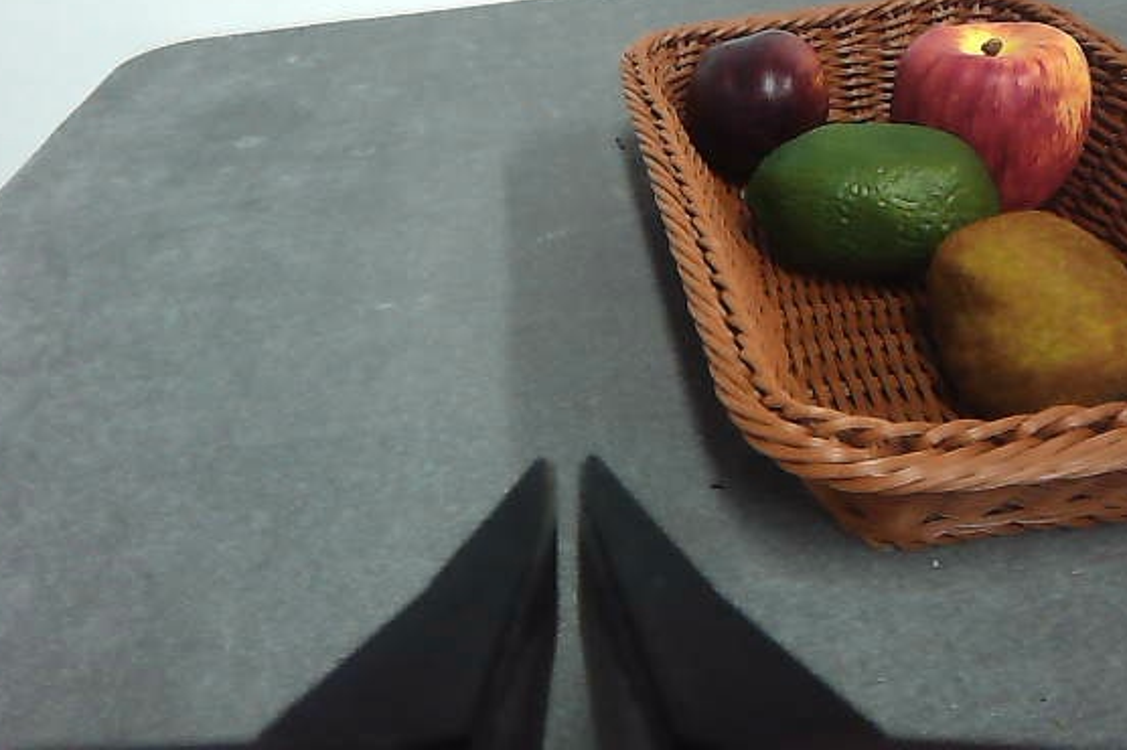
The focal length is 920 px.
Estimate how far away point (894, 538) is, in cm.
24.1
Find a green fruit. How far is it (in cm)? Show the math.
Position in the image: (858, 197)
Edge pixels: (872, 124), (872, 276)
Apparent size = 276 - 124 = 152 px
Real size ~ 5.3 cm
Distance = focal length * real size / apparent size = 920 * 5.3 / 152 = 32.1 cm
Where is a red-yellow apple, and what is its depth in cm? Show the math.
Position in the image: (1006, 86)
Edge pixels: (925, 32), (1079, 155)
Apparent size = sqrt((1079 - 925)**2 + (155 - 32)**2) = 197 px
Real size ~ 7.1 cm
Distance = focal length * real size / apparent size = 920 * 7.1 / 197 = 33.2 cm
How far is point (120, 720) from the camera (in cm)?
23.1
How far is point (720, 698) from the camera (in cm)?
7.1
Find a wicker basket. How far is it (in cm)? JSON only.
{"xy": [825, 376], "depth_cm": 29.5}
